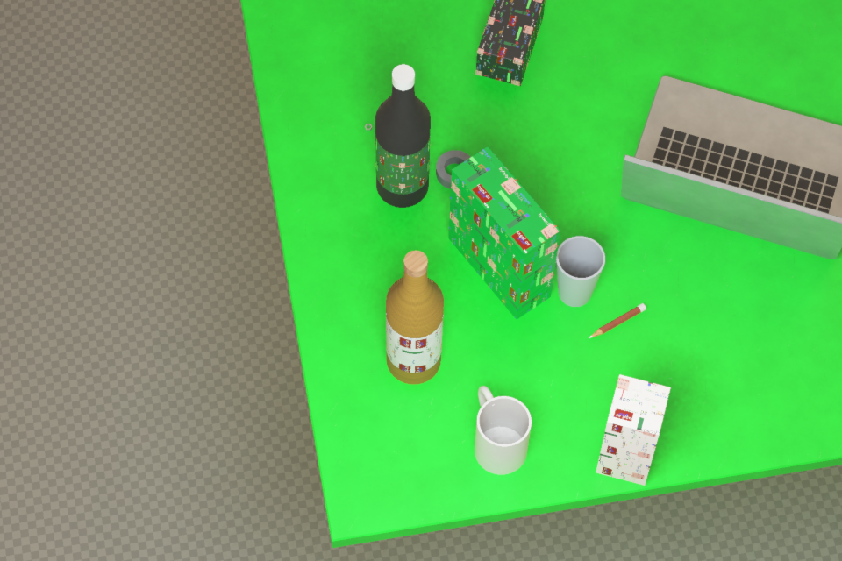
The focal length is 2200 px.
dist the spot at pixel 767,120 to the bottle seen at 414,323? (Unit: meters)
0.69 m
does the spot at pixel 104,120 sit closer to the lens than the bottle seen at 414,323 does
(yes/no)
No
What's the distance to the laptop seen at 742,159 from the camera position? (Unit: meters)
3.19 m
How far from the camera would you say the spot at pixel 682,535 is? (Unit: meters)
3.89 m
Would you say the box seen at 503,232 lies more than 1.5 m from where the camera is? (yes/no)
Yes
